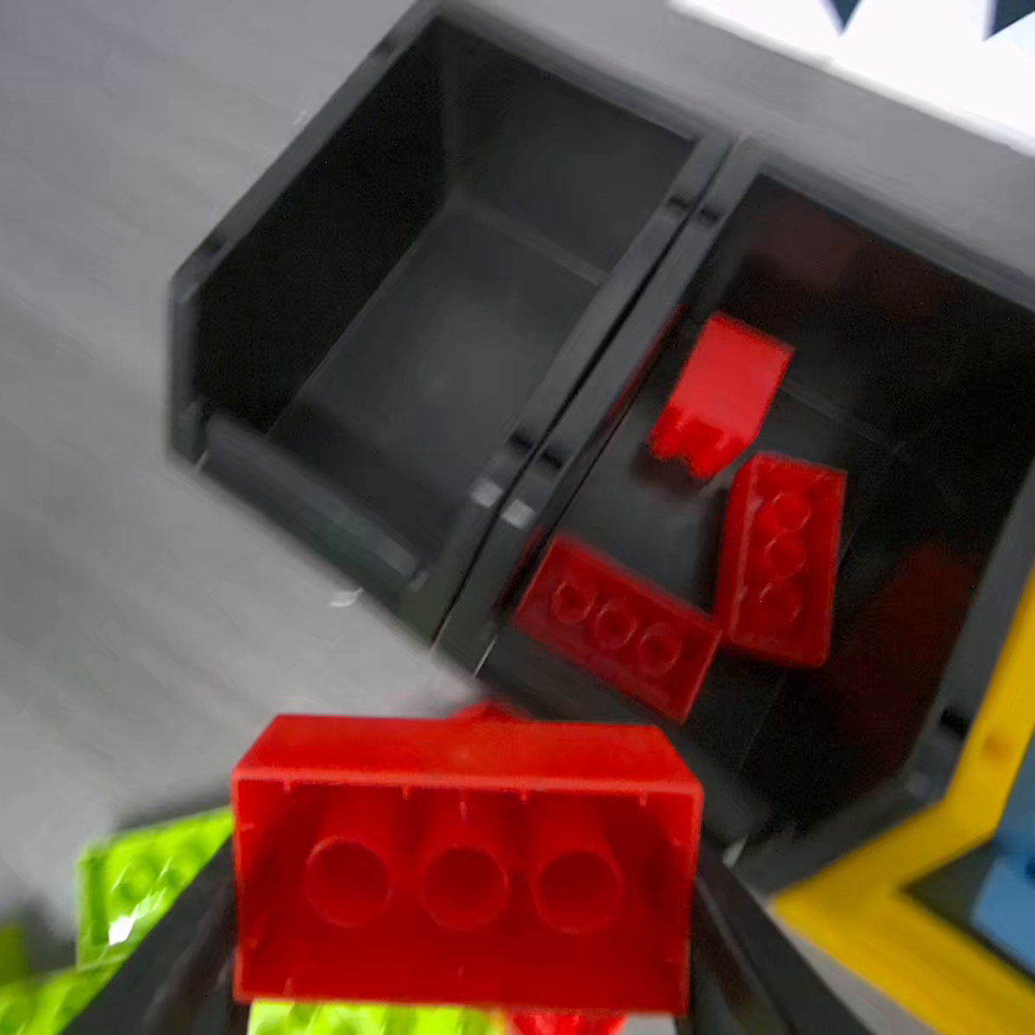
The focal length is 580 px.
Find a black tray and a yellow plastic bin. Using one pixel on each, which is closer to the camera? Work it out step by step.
Black tray: at (404, 296), depth ≈ 26.2 cm
Yellow plastic bin: at (938, 975), depth ≈ 15.6 cm
Compare the depths: 15.6 < 26.2
Closer: yellow plastic bin
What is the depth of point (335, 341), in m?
0.26
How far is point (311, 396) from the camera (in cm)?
25.0
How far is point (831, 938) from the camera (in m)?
0.16
